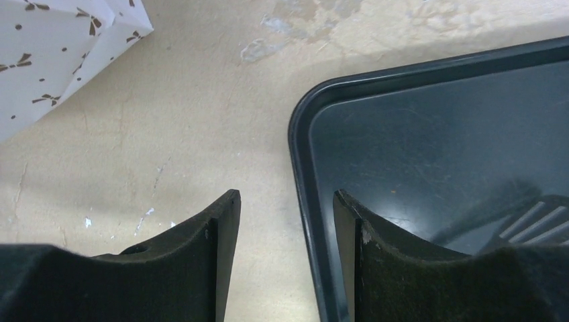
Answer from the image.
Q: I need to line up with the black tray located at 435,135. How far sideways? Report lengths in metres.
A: Compared with the fingertips, the black tray located at 435,135 sits off to the side by 0.110 metres to the right.
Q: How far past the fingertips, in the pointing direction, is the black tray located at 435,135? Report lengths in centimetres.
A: The remaining forward travel before the fingers are even with the black tray located at 435,135 is 7.0 centimetres.
